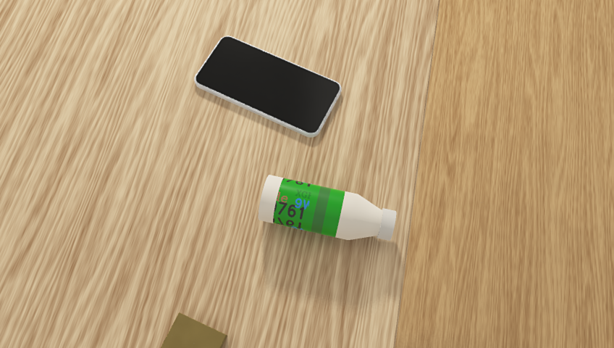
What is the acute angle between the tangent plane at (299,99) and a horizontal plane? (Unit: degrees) 0 degrees
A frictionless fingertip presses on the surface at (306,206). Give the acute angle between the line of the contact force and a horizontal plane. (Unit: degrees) 71 degrees
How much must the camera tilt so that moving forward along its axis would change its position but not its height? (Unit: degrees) 67 degrees
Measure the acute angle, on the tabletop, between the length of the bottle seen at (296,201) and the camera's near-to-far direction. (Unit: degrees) 80 degrees
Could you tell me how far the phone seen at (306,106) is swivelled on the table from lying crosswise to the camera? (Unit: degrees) 26 degrees
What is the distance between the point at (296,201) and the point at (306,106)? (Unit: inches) 5 inches
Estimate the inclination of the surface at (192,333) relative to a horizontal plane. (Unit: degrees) 0 degrees
